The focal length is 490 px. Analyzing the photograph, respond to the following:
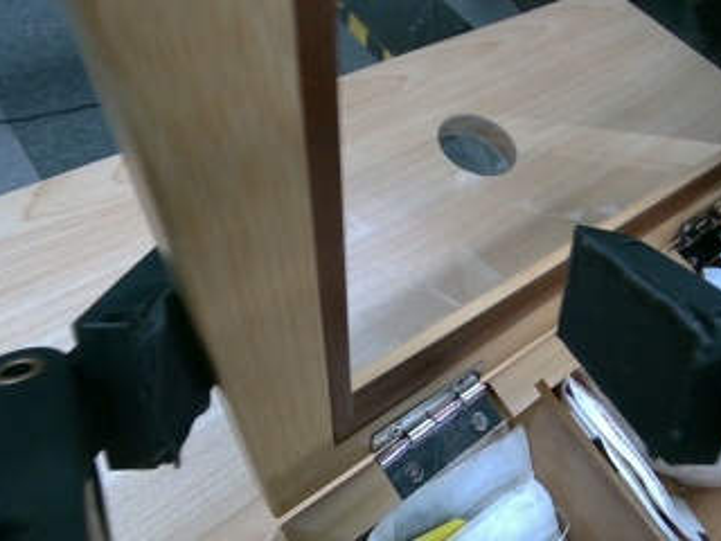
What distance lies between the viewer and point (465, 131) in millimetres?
299

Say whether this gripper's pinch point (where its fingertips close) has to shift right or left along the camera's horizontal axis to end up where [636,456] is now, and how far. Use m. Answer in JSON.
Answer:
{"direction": "right", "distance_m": 0.084}

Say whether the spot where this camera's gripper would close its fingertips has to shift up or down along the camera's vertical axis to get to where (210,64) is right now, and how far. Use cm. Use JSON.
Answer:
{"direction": "up", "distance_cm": 2.1}

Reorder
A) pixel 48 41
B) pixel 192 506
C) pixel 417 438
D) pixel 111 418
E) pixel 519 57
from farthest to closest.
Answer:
pixel 48 41, pixel 519 57, pixel 192 506, pixel 417 438, pixel 111 418

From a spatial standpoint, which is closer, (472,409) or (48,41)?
(472,409)

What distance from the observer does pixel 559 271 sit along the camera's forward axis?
142 mm

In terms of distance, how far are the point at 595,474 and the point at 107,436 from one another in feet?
0.40

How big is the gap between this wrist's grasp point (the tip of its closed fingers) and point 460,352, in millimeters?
28

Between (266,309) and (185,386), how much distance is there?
21 millimetres

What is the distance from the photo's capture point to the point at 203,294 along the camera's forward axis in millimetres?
63

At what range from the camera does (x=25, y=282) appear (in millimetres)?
204

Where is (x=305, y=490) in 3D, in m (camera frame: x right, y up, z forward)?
(-0.013, -0.051, 0.112)

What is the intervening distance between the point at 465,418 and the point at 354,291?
106 mm

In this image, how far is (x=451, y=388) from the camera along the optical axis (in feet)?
0.42

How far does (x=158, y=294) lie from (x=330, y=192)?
0.03 m

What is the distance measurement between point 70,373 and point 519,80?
0.34 meters

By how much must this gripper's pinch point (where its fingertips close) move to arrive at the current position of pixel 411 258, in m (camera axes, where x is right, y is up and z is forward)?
(0.015, 0.008, 0.133)

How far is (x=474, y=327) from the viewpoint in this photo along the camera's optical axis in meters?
0.13

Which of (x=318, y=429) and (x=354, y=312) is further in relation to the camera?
(x=354, y=312)

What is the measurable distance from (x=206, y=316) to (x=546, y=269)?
106 mm

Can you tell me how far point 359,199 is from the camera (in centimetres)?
25.8

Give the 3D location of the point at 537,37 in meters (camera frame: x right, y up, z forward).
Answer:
(0.134, 0.176, 0.367)

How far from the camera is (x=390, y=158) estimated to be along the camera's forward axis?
27.7 cm

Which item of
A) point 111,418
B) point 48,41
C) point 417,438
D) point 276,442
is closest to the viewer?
point 111,418

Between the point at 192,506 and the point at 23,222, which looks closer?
the point at 192,506

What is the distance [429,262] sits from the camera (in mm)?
245

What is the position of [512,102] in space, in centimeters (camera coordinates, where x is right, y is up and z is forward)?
(10.1, 11.1, 32.2)
